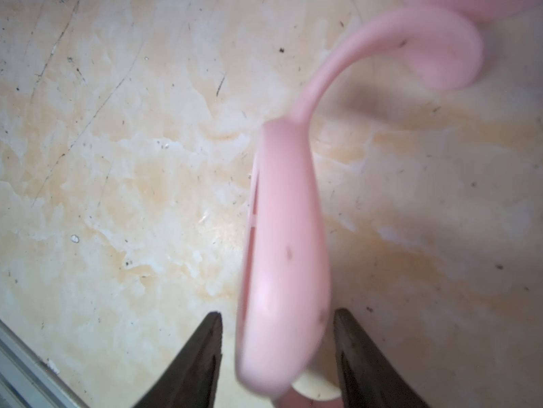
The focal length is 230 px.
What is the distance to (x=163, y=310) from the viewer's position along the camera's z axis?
0.134 meters

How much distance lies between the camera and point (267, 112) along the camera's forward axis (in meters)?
0.102

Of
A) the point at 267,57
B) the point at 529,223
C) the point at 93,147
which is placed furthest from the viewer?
the point at 93,147

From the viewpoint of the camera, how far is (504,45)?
0.237 feet

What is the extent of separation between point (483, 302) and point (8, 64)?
30.5cm

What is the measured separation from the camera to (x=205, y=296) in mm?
123

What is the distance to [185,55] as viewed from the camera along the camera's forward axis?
0.375 ft

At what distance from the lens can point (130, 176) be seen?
0.134 m

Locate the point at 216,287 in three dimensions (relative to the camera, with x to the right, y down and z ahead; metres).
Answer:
(-0.029, 0.040, 0.120)

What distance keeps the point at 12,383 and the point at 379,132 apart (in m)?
0.325

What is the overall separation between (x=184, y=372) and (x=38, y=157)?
0.606 ft

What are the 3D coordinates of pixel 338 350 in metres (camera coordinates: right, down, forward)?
(0.028, 0.057, 0.096)

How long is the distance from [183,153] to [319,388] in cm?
12.5

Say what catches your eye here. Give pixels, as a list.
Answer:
- pink handled ring [285, 229]

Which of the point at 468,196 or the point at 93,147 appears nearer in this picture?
the point at 468,196

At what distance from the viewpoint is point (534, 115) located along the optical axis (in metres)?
0.071

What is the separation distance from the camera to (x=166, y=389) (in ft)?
0.203

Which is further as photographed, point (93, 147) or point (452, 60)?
point (93, 147)
